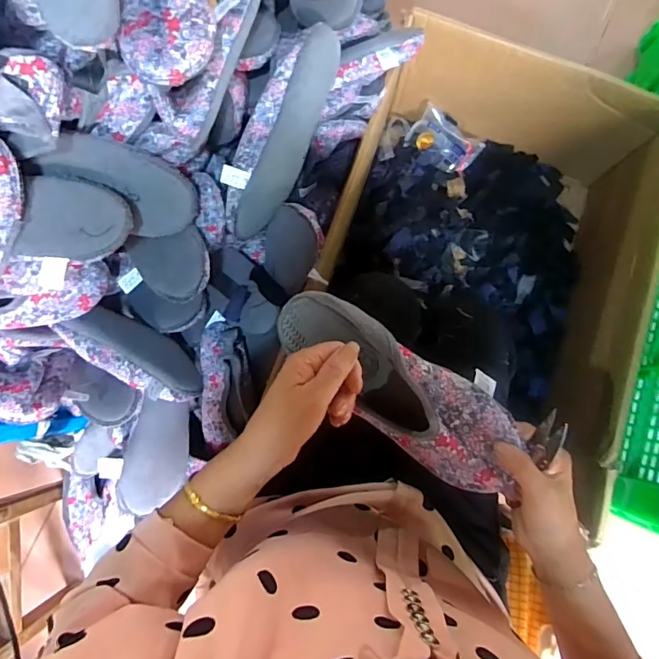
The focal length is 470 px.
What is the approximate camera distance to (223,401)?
2.396ft

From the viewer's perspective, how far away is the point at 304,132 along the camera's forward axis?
1.967ft

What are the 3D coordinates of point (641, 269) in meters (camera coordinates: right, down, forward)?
(0.485, -0.093, 0.732)

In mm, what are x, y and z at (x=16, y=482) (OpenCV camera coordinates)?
(-593, 290, 893)

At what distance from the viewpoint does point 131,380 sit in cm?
62.6

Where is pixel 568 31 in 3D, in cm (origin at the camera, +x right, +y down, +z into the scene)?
(54.8, -68.2, 107.9)

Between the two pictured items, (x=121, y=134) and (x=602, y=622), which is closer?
(x=602, y=622)

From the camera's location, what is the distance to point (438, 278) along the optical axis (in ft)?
3.193

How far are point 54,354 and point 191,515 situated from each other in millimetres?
391

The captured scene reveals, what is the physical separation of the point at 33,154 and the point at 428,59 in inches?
24.61

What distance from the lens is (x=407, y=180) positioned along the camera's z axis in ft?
3.103

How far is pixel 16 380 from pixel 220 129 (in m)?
0.389

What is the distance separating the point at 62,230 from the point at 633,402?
760mm

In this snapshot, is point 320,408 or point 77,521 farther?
point 77,521

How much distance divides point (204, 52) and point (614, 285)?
2.359 feet

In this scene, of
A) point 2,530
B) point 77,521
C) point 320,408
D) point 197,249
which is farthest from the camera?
point 77,521

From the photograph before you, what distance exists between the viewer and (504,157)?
0.927m

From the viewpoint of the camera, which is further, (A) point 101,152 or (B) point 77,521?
(B) point 77,521

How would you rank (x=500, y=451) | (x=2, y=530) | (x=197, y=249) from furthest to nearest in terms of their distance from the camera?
(x=2, y=530) > (x=197, y=249) > (x=500, y=451)

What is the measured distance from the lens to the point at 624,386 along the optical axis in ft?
2.258

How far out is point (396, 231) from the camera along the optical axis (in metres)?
0.957

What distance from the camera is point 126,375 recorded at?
622 millimetres

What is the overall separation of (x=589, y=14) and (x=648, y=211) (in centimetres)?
62.1
